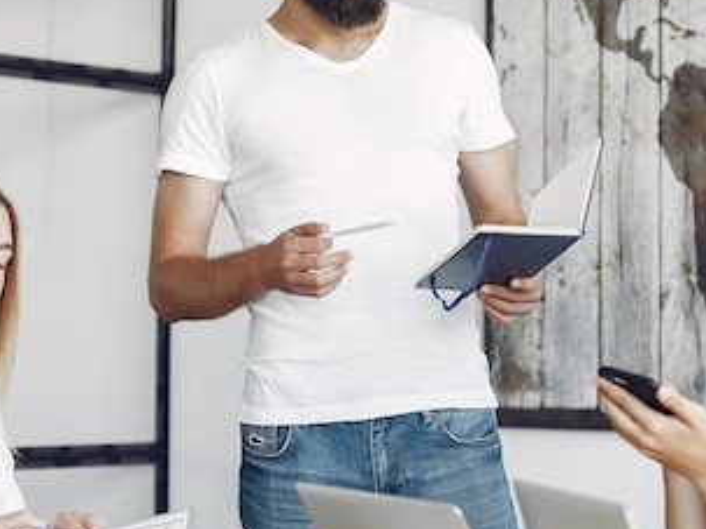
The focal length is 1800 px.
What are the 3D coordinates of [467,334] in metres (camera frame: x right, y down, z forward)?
(0.17, 0.10, 2.66)

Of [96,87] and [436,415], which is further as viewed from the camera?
[96,87]

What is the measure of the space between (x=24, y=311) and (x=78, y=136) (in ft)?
1.42

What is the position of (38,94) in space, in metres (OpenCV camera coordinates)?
(-0.73, -0.39, 4.19)

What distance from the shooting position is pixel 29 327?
13.7 ft

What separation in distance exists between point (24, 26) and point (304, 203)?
5.62ft

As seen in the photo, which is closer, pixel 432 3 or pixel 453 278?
pixel 453 278

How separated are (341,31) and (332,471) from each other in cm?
67

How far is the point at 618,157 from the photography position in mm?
3601

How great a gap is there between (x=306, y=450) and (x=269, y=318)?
0.70ft

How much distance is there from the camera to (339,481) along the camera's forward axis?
8.30 feet

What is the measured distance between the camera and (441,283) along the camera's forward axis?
96.9 inches

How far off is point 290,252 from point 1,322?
40 centimetres

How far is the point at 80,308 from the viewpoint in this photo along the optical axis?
4.25m

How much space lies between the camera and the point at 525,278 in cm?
254

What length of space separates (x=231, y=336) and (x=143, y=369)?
0.78ft

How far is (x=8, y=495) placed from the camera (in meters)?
2.34

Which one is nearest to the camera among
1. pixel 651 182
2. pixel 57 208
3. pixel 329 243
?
pixel 329 243

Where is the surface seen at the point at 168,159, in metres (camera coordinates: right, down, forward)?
(-0.28, -0.16, 2.73)

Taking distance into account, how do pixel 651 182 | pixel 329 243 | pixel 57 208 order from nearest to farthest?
pixel 329 243 → pixel 651 182 → pixel 57 208

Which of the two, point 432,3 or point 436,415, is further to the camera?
point 432,3

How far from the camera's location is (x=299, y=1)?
273 cm

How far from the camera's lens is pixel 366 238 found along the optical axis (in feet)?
8.64
